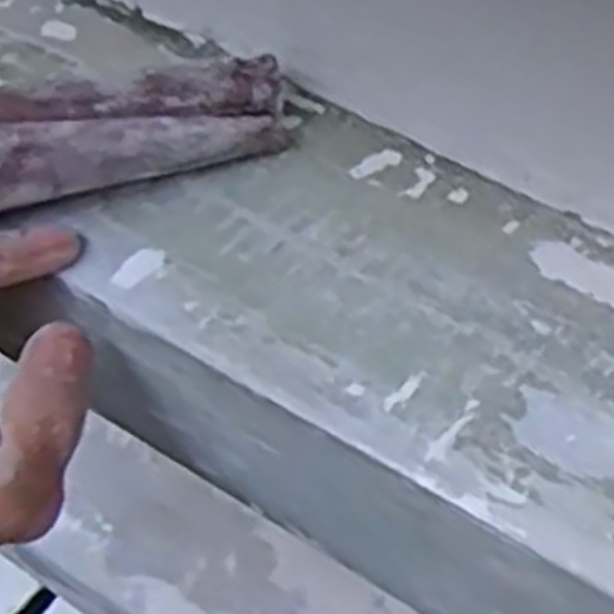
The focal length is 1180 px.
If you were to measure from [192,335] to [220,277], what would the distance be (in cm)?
2.0

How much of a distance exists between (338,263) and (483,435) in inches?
2.34

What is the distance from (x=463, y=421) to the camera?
0.27m

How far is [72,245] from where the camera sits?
0.994ft

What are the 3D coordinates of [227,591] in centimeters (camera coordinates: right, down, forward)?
(-3.7, 13.2, 54.4)

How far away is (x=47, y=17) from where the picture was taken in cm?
35.9

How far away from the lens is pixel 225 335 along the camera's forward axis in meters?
0.29

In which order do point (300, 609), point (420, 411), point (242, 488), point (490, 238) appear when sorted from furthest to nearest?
point (300, 609), point (242, 488), point (490, 238), point (420, 411)

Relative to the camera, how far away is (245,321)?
28.9 cm

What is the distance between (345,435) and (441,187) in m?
0.08

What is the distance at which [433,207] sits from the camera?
1.022 feet

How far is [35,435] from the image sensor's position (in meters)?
0.29

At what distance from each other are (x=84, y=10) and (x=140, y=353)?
0.393ft

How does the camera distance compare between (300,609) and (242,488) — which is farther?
(300,609)

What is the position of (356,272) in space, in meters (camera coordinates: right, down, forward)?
(0.013, -0.009, 0.299)

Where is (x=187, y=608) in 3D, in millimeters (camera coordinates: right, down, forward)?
(-56, 140, 541)

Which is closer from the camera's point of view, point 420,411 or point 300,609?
point 420,411

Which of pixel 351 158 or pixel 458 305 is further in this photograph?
pixel 351 158

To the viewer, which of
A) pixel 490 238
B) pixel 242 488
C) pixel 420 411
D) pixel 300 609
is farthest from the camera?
pixel 300 609

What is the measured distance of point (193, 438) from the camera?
329 mm

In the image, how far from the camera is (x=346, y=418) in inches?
10.76

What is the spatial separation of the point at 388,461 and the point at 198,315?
0.06m

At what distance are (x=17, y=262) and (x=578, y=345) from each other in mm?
139
